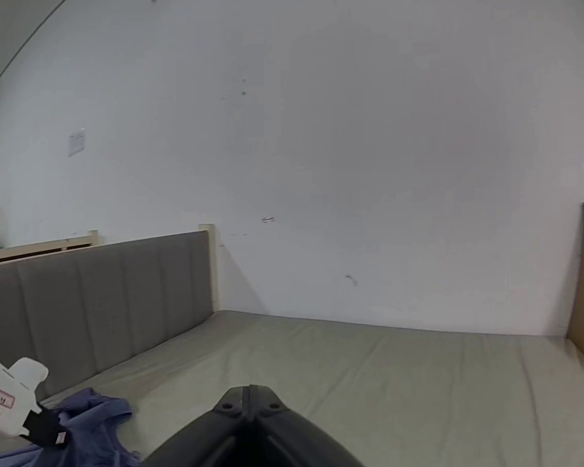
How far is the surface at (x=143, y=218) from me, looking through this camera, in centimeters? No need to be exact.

138 cm

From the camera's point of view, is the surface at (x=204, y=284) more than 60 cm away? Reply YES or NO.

YES

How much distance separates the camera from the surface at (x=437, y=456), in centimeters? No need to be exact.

38 cm

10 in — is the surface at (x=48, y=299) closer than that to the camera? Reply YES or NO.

NO

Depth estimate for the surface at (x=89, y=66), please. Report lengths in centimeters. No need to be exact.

148 cm

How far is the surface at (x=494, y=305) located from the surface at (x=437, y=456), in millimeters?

711 mm

